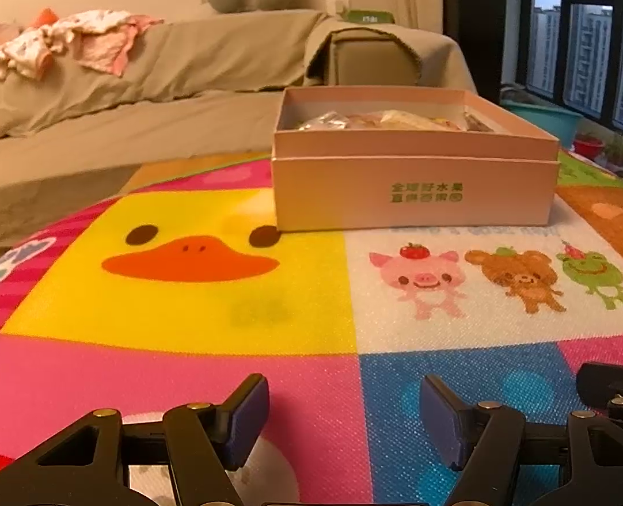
Which is more close to camera, the spot at column 391, row 417 or the spot at column 7, row 185? Answer in a sentence.
It looks like the spot at column 391, row 417 is nearer.
What distance is the spot at column 388, row 61 from the camera at? Tell me briefly.
Approximately 763 mm.
Which lies at a shorter distance from the camera: the spot at column 156, row 284 or the spot at column 175, row 450? Tell me briefly.
The spot at column 175, row 450, it seems.
